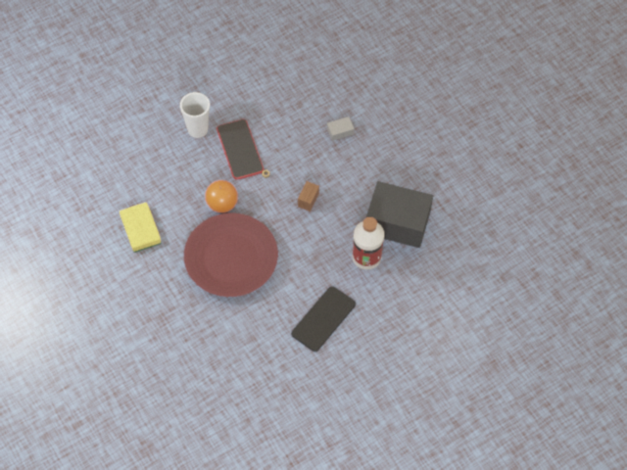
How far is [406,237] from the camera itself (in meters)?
2.962

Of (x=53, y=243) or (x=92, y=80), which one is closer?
(x=53, y=243)

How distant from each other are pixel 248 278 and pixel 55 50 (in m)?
0.776

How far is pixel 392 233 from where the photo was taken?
296.4cm

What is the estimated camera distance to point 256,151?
309.5 centimetres

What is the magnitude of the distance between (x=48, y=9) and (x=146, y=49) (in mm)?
273

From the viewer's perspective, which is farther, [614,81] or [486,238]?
[614,81]

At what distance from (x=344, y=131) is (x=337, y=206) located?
186 millimetres

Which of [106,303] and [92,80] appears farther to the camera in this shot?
[92,80]

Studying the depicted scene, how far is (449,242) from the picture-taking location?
299.6cm

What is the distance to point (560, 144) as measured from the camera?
312.0 centimetres

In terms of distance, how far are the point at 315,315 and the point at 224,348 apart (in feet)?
0.680

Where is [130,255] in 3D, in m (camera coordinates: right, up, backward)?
(-0.403, -0.044, -2.974)

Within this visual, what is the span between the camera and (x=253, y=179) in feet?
10.066

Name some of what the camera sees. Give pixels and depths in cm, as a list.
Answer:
- block (340, 128): 310.8 cm
- sponge (140, 227): 297.7 cm

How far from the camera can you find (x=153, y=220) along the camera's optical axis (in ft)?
9.799

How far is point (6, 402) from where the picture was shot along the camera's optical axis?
9.211 feet

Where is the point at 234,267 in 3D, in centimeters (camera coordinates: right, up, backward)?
(-17.3, -7.2, -295.7)
